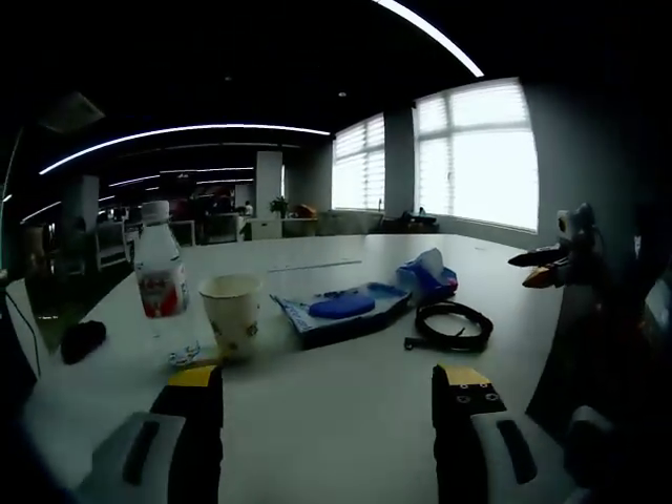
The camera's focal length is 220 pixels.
The range from the camera to the paper cup at (231, 313) is 194 millimetres.
In this image, the depth of pixel (284, 211) is roughly 3652 millimetres.
From the lens, pixel (360, 190) is about 3896 millimetres away.
The white table at (347, 421) has a depth from the camera of 148 millimetres.
Between the blue tissue pack at (427, 275) and pixel (165, 324), the more distant from the lens is the blue tissue pack at (427, 275).
